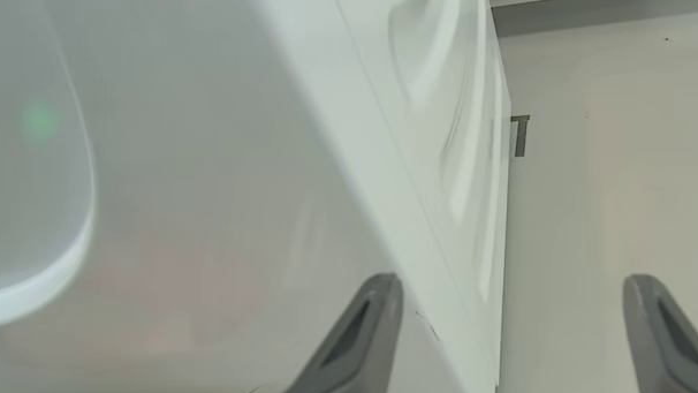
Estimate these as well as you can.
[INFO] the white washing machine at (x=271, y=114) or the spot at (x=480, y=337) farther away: The spot at (x=480, y=337).
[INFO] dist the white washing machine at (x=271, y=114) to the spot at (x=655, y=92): 602 mm.
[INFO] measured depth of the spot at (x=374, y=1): 293 mm.
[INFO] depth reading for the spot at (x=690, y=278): 457 mm.
